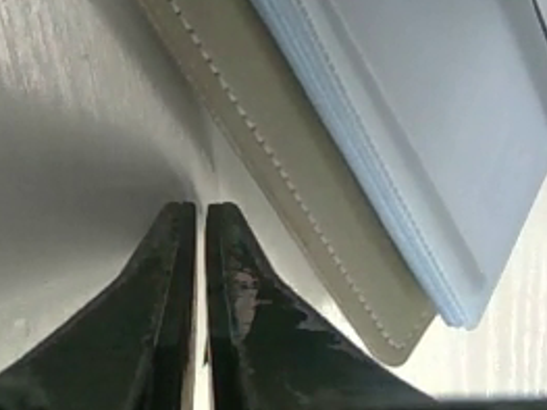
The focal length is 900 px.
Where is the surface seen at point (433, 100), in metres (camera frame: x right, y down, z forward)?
(0.026, -0.017, 0.149)

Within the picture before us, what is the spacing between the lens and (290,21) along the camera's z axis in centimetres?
12.6

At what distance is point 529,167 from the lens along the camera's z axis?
0.176m

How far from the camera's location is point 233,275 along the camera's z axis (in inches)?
4.31

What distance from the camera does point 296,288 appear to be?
17.1 cm

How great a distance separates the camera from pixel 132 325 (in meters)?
0.093

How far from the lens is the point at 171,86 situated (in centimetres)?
14.0

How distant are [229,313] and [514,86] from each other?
0.092 metres

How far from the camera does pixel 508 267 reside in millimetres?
215

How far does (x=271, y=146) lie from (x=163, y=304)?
0.154 feet

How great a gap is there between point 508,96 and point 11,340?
97mm

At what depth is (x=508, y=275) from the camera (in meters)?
0.216

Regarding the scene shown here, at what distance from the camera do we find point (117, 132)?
13.8cm

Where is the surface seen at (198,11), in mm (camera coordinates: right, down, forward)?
(-11, -28, 127)

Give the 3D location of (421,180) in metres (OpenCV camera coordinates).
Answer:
(0.024, -0.004, 0.150)
